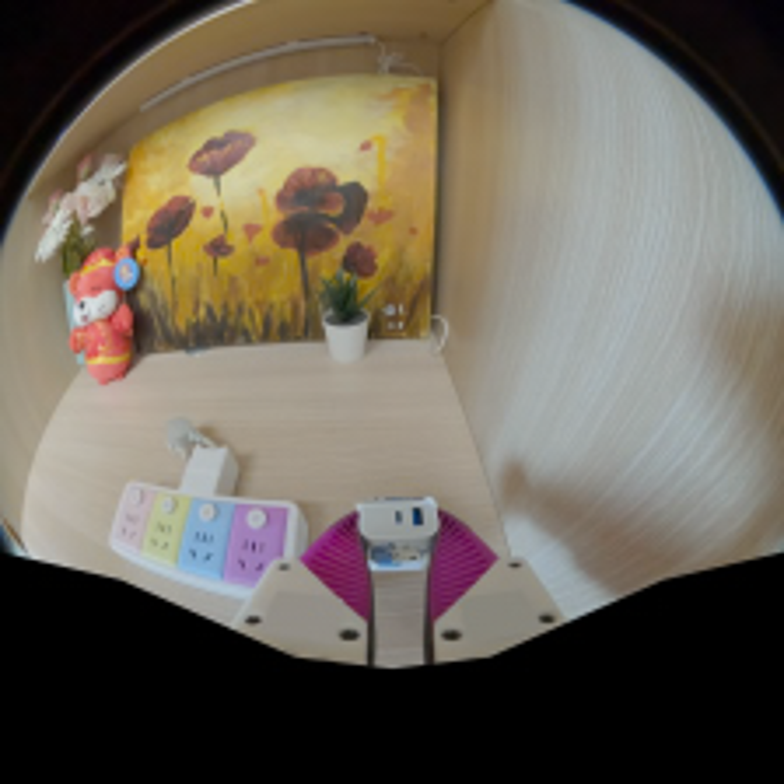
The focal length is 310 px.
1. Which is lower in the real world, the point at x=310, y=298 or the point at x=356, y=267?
the point at x=310, y=298
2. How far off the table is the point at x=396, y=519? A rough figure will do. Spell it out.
four inches
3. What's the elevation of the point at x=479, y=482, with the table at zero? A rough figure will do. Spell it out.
zero inches
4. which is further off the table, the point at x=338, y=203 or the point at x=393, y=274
the point at x=338, y=203
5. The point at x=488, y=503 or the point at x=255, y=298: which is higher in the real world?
the point at x=255, y=298
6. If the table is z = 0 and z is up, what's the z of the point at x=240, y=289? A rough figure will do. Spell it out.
three inches
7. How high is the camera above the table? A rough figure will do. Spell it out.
nine inches
